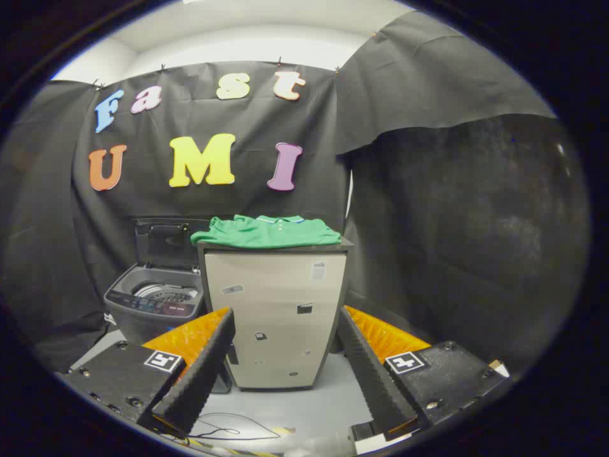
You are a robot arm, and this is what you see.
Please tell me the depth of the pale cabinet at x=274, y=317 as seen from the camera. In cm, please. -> About 53.1 centimeters from the camera.
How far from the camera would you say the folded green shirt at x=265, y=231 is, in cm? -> About 54.6 centimeters.
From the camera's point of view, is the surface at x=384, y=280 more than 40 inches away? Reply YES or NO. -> NO
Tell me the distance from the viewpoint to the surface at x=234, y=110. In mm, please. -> About 895 millimeters.
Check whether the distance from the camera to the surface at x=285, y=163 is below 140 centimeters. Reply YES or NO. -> YES
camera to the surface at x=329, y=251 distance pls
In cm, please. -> I'd say 51.5 centimeters.
